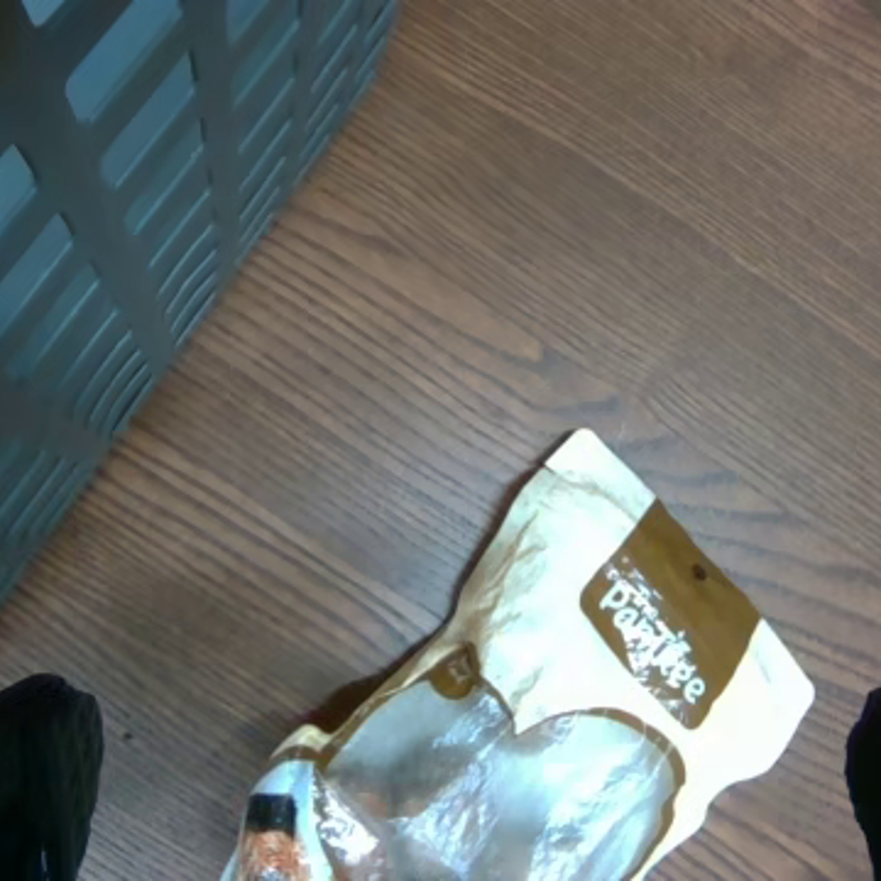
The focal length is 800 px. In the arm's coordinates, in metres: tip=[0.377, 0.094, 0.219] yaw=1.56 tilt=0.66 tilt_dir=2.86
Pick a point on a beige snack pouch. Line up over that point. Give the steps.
Beige snack pouch: pixel (603, 693)
Spot straight below the gripper: (348, 625)
Offset right in the picture ≈ 0.092 m
Offset up in the picture ≈ -0.023 m
Picture right, in the arm's axes = (cos(yaw), sin(yaw)) = (cos(1.56), sin(1.56)) = (0.011, 1.000)
Picture up, in the arm's axes = (-sin(yaw), cos(yaw)) = (-1.000, 0.011)
Move = offset right × picture right + offset up × picture up = 0.092 × (0.011, 1.000) + (-0.023) × (-1.000, 0.011) = (0.024, 0.092) m
Goal = tip + move = (0.377, 0.094) + (0.024, 0.092) = (0.401, 0.186) m
Distance to move = √(0.024² + 0.092²) = 0.095 m
Lined up already (within 0.02 m)? 0.095 ≥ 0.02, so no
